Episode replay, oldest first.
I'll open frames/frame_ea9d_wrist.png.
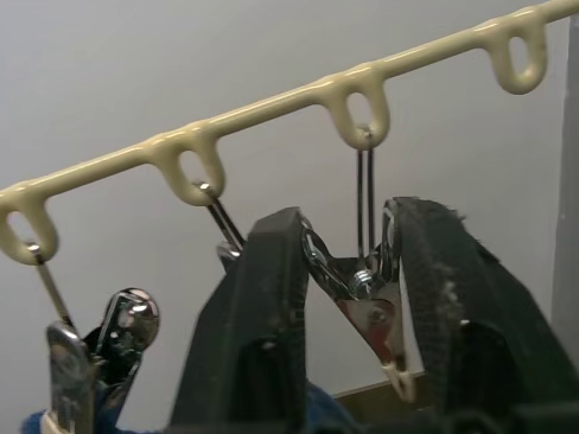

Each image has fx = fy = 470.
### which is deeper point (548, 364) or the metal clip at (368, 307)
the metal clip at (368, 307)

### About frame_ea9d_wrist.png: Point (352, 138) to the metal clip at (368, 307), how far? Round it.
roughly 6 cm

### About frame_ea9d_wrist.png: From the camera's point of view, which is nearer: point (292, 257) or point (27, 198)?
point (292, 257)

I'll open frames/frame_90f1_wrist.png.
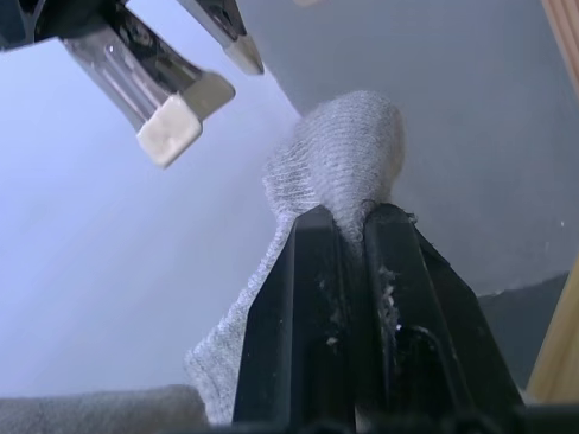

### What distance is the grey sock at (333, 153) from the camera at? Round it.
roughly 10 cm

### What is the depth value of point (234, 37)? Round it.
roughly 18 cm

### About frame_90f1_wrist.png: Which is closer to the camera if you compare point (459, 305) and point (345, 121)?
point (459, 305)

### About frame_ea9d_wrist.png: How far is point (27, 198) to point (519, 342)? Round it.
roughly 13 cm

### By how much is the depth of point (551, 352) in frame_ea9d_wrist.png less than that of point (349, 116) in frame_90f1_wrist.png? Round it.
4 cm

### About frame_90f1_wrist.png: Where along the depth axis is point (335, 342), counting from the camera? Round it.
roughly 6 cm

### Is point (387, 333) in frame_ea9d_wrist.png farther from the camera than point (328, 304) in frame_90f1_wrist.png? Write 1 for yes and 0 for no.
1

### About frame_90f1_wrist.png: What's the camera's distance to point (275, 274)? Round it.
roughly 8 cm

